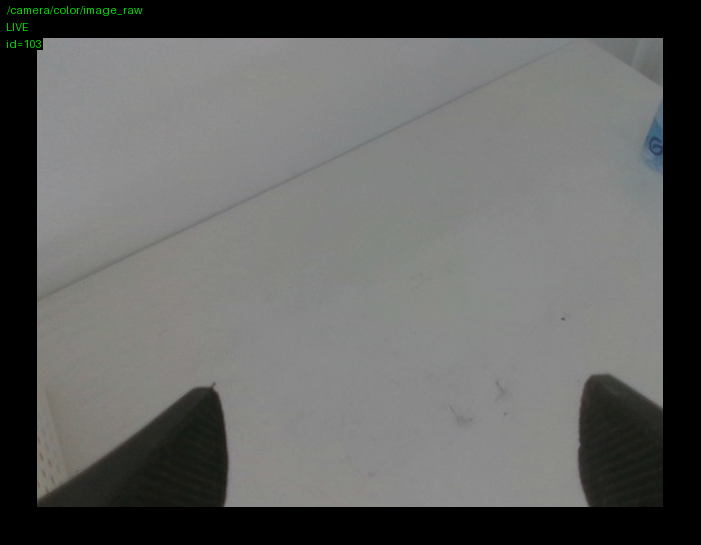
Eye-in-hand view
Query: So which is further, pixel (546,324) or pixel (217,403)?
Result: Pixel (546,324).
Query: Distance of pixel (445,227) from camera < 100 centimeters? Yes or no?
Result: Yes.
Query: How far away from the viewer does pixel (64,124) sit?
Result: 55.7 centimeters.
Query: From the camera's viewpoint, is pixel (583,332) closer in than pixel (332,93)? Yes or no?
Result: Yes.
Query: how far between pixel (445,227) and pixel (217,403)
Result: 58.8 centimeters.
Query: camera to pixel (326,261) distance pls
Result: 67.1 centimeters.
